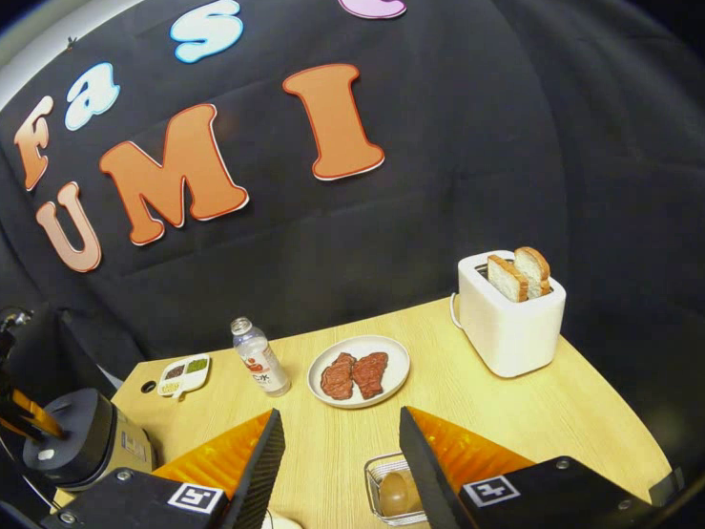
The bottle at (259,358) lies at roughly 51 centimetres from the camera.
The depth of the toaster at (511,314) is 39 centimetres.
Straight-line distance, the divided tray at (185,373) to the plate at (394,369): 54 centimetres.
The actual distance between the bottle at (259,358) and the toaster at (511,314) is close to 43 centimetres.
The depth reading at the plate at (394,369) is 55 centimetres.
